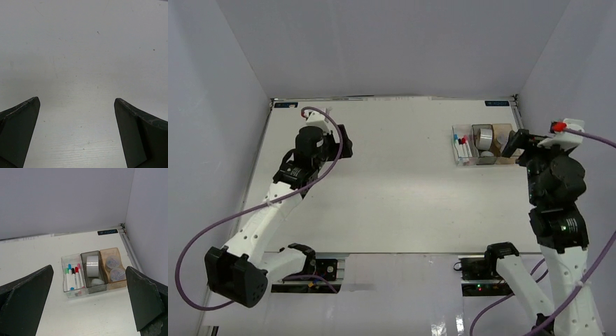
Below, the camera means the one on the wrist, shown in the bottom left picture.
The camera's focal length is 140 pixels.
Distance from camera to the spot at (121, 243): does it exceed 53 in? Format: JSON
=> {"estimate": false}
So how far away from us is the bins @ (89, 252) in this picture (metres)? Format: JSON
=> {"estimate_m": 0.582}
